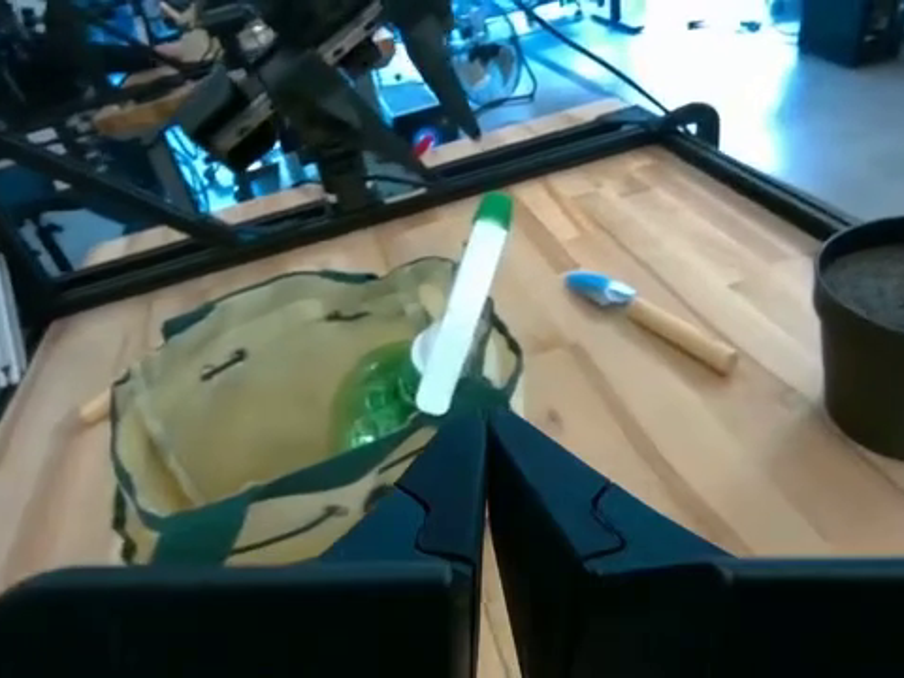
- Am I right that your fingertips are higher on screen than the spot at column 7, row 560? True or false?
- True.
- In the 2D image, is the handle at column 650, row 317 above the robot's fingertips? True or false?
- True.
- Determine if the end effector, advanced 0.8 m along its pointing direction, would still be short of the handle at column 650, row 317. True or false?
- False.
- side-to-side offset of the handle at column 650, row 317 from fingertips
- Right: 0.149 m.
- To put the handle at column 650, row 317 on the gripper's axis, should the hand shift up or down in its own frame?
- Down.
